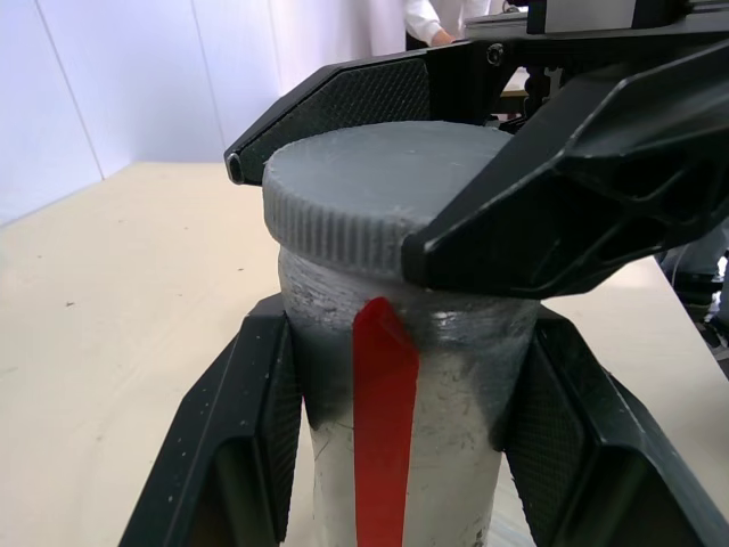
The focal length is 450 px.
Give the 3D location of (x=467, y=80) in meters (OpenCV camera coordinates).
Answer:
(0.026, -0.048, 0.110)

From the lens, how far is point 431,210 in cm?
5.7

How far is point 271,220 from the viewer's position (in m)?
0.067

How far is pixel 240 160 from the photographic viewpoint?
8.5 cm

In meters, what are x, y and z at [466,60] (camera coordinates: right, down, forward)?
(0.025, -0.051, 0.108)

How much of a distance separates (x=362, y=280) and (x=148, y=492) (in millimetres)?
38

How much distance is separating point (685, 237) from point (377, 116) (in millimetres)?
62

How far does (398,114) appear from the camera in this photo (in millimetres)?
101

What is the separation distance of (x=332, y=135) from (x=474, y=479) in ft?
0.219

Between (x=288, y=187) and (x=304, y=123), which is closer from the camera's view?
(x=288, y=187)

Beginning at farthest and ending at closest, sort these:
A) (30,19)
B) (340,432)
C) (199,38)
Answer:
(199,38)
(30,19)
(340,432)

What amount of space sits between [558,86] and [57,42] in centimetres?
77.7

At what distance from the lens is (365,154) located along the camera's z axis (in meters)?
0.075

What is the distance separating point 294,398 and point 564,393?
0.140 ft

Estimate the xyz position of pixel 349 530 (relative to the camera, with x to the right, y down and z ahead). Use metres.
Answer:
(-0.003, 0.049, 0.086)

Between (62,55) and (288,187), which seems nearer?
(288,187)

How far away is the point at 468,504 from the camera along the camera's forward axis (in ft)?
0.273

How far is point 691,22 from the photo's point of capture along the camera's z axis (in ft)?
0.277

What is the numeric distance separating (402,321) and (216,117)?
98.3 cm

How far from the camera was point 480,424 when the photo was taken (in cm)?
7.3

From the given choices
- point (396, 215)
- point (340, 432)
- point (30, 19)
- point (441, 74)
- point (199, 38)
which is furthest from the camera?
point (199, 38)

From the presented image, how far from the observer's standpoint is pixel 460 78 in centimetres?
10.9
